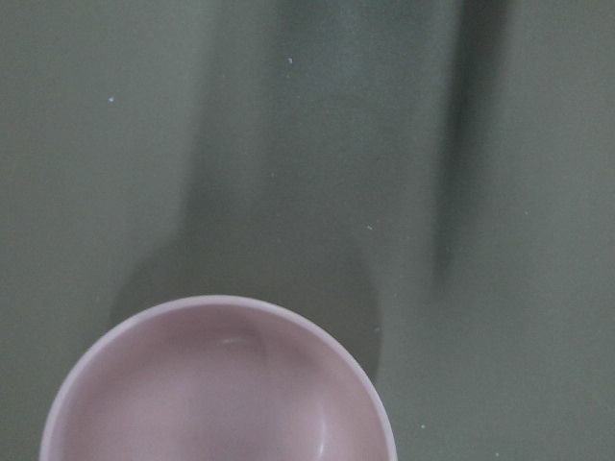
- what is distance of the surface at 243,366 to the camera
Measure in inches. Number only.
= 8.6
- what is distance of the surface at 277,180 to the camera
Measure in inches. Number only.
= 8.6
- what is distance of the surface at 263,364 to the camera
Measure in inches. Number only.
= 8.6
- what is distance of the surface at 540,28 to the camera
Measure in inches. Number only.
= 8.5
